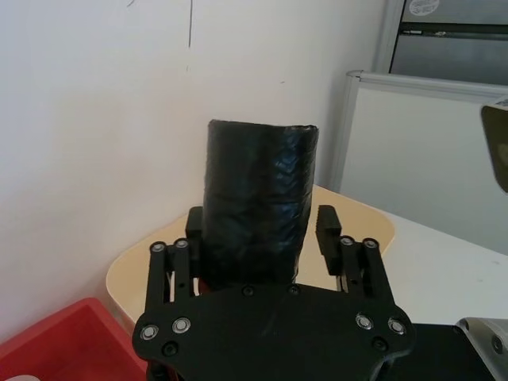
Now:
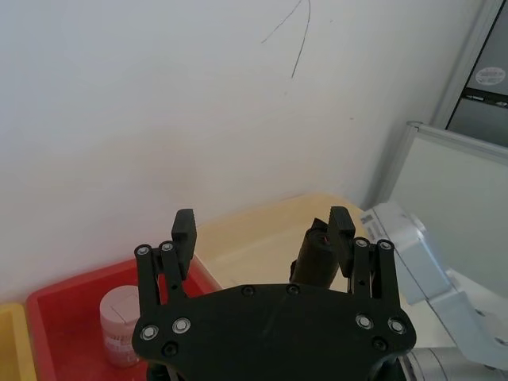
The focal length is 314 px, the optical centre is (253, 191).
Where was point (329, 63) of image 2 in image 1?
[236, 20]
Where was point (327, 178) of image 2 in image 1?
hidden
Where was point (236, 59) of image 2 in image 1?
[97, 36]
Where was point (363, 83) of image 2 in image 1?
[286, 38]
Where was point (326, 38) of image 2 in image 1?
out of view
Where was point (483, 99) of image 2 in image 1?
[421, 32]
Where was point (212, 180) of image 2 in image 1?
[119, 198]
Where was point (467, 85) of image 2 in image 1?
[403, 19]
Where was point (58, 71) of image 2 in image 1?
out of view
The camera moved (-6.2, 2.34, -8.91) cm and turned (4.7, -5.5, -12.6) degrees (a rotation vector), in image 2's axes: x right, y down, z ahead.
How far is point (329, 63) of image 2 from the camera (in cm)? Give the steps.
Same point in image 1: (236, 20)
Lens distortion: small
Corrected for the turn = (236, 20) rotated by (-4.7, 5.5, 12.6) degrees = (300, 55)
Disparity in x = 300 − 329 = -29 px
Pixels from centre = 300 − 253 = 47 px
Depth = (focal length × move right − pixels from centre × move ahead) ÷ disparity = (314 × (-6.2) − 47 × (-8.91)) ÷ (-29) = (-1946.8 − (-418.77)) ÷ (-29) = -1528.03 ÷ (-29) = 52.7 cm
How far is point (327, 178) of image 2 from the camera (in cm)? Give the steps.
Same point in image 1: hidden, so can't triangulate
Estimated depth ≈ 70.2 cm
